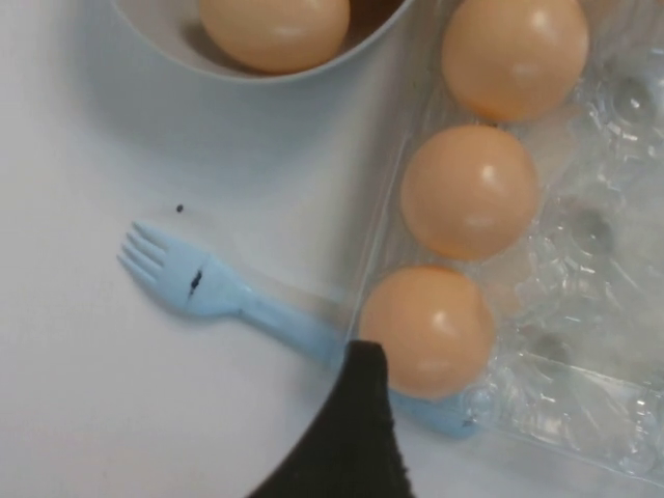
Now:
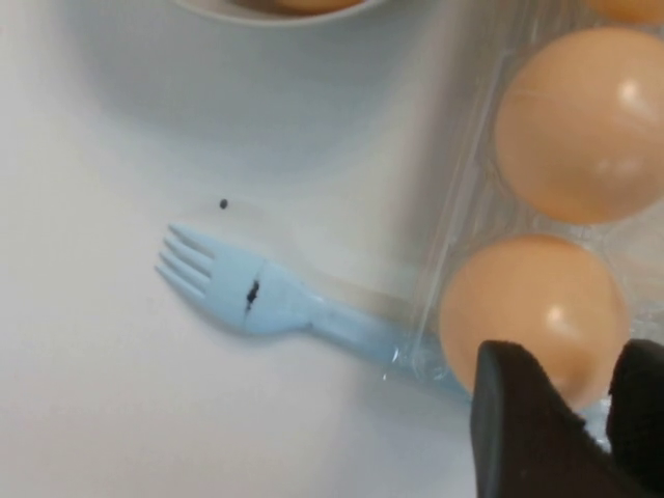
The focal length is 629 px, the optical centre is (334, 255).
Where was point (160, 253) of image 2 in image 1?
[122, 245]
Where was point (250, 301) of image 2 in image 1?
[193, 287]
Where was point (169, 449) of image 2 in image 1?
[113, 411]
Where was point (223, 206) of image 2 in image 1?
[179, 210]
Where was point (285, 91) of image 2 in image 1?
[237, 124]
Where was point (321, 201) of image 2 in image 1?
[258, 213]
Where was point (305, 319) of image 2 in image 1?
[237, 305]
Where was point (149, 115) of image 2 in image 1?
[125, 132]
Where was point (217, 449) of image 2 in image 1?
[154, 413]
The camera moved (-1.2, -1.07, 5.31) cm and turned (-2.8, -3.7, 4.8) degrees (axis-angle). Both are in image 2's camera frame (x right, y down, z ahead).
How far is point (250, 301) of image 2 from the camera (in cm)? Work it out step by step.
Same point in image 1: (193, 287)
Lens distortion: small
With the camera's turn undone = (193, 287) rotated by (2.8, 3.7, -4.8) degrees = (237, 266)
Shift in y = 266 - 301 = -35 px
Pixels from centre = 266 - 255 = 11 px
Depth = (focal length * move down - pixels from centre * move ahead) / shift = (629 * (-1.07) - 11 * 5.31) / (-35) = (-673.03 - 58.41) / (-35) = -731.44 / (-35) = 20.9 cm
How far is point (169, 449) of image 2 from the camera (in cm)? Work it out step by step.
Same point in image 1: (113, 411)
Lens distortion: small
With the camera's turn undone = (113, 411) rotated by (2.8, 3.7, -4.8) degrees = (172, 392)
Shift in y = 392 - 449 = -57 px
Pixels from centre = 392 - 255 = 137 px
Depth = (focal length * move down - pixels from centre * move ahead) / shift = (629 * (-1.07) - 137 * 5.31) / (-57) = (-673.03 - 727.47) / (-57) = -1400.5 / (-57) = 24.6 cm
